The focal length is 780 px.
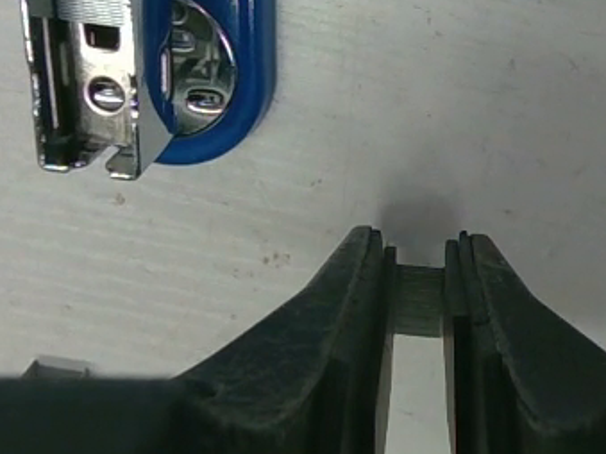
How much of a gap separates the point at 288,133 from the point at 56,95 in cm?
4.6

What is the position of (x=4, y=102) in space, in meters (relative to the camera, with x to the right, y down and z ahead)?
(-0.057, -0.025, 0.160)

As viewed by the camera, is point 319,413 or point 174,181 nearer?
point 319,413

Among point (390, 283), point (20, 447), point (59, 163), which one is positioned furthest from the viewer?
point (390, 283)

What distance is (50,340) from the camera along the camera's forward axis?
0.632ft

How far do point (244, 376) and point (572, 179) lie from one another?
0.291 feet

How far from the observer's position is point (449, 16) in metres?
0.132

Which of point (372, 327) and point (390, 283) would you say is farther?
point (390, 283)

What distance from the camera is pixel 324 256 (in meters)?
0.165

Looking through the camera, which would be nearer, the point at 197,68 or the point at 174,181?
the point at 197,68

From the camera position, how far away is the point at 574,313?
0.528 ft

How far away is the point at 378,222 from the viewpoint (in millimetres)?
158

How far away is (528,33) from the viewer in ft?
0.428

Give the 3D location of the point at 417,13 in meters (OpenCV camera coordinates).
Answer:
(0.020, -0.038, 0.133)

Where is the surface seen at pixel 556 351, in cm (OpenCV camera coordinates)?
(2.8, 1.4, 8.5)

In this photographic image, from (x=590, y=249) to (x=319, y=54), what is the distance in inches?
2.63

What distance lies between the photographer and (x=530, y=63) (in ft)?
0.437

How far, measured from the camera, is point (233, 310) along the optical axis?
0.583 ft

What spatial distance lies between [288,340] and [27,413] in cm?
5.7

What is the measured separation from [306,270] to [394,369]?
3.2 centimetres

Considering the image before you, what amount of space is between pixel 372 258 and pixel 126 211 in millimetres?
65

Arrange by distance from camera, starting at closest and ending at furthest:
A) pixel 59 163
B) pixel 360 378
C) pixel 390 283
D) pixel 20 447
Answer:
pixel 20 447 < pixel 360 378 < pixel 59 163 < pixel 390 283

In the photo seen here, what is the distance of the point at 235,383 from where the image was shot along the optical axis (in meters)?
0.079
